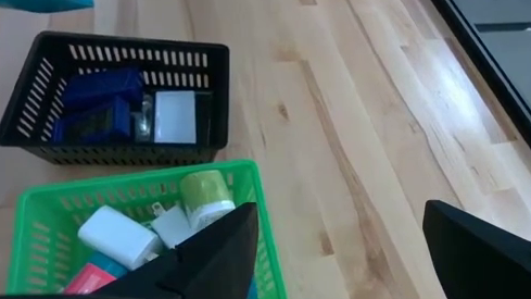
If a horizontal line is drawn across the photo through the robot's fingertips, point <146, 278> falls below it.
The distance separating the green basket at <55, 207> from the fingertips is 9.1 inches.
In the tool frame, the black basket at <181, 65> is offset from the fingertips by 5.5 inches left, 0.9 inches up and 9.8 inches forward.
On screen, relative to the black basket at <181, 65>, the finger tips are lower.
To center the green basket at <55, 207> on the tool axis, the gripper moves 7.5 inches left and 2.3 inches down.
